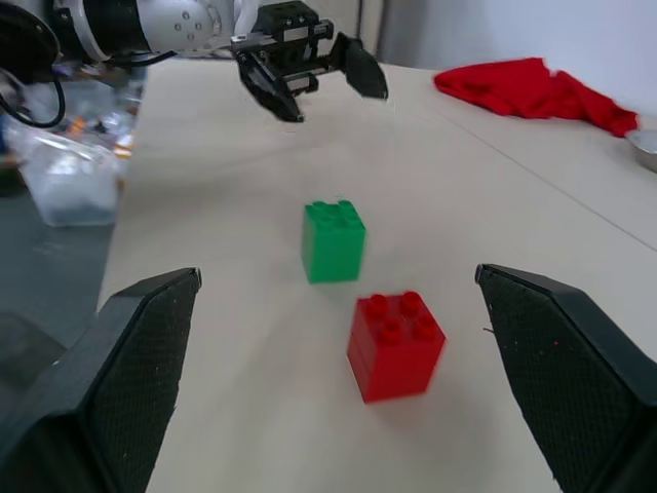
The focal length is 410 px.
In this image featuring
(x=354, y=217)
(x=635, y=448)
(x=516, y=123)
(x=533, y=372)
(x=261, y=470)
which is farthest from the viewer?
(x=516, y=123)

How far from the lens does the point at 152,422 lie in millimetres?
71

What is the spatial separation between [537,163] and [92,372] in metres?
0.481

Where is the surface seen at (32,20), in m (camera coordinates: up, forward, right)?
(0.153, 0.272, -0.196)

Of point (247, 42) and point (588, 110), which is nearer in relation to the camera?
point (247, 42)

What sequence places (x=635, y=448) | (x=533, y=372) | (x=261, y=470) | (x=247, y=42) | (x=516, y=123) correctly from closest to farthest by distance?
(x=635, y=448) → (x=533, y=372) → (x=261, y=470) → (x=247, y=42) → (x=516, y=123)

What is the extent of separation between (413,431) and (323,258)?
10.6cm

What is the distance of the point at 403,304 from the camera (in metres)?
0.180

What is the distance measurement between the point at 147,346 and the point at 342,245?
17.2cm

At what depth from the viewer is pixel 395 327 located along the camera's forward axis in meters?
0.169

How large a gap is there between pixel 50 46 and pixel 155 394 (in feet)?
1.047

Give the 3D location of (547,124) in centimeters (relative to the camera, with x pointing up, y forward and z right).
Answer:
(17.4, 58.0, 32.9)

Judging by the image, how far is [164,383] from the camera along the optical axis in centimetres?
7.7

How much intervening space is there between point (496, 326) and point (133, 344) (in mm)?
78

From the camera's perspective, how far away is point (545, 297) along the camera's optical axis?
0.076 meters

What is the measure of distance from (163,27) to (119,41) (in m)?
0.036

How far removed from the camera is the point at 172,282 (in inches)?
3.36

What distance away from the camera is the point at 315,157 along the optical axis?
396mm

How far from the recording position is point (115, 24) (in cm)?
29.8

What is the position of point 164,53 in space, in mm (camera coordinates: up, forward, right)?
(158, 331, -129)

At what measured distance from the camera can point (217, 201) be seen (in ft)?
1.035

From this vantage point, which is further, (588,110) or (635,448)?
(588,110)

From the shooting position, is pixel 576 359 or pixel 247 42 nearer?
pixel 576 359
